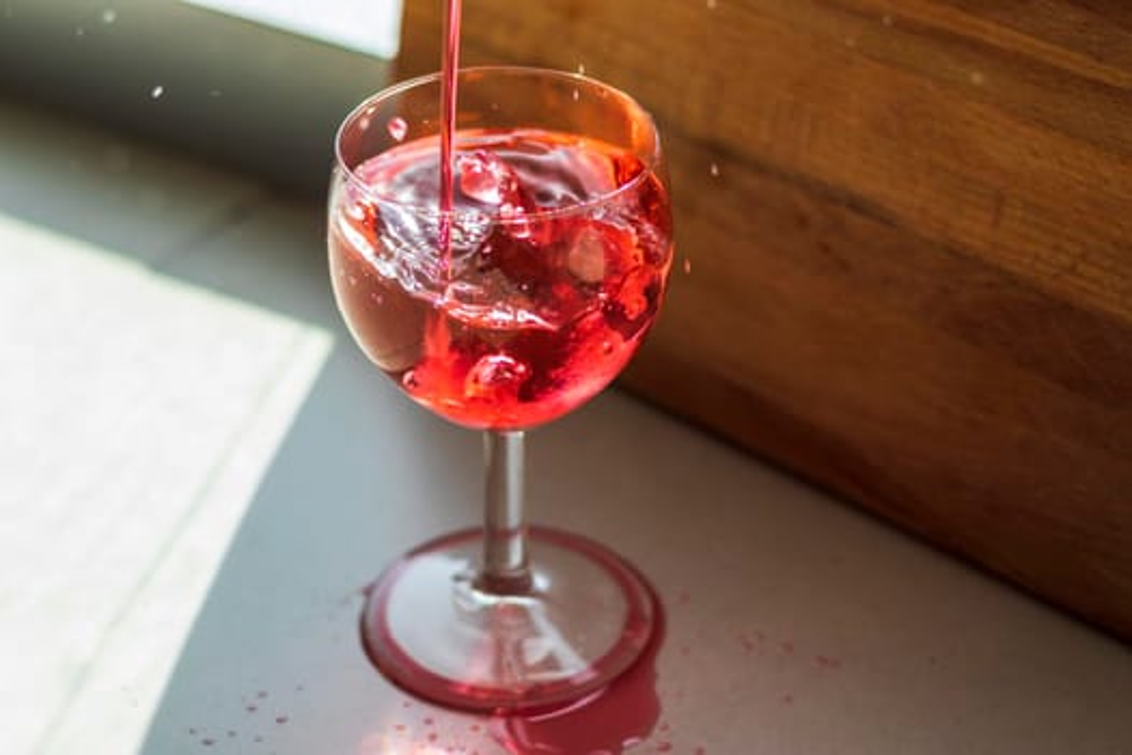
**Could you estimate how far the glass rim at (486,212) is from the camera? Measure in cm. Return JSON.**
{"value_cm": 73.7}

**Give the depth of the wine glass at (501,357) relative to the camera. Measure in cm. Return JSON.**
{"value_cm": 71.1}

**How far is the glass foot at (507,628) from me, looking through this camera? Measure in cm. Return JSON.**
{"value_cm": 78.1}

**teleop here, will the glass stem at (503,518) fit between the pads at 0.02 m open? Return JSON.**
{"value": true}

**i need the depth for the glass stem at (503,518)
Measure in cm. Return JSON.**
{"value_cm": 78.0}

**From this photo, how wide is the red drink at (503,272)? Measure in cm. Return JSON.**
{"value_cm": 7.6}

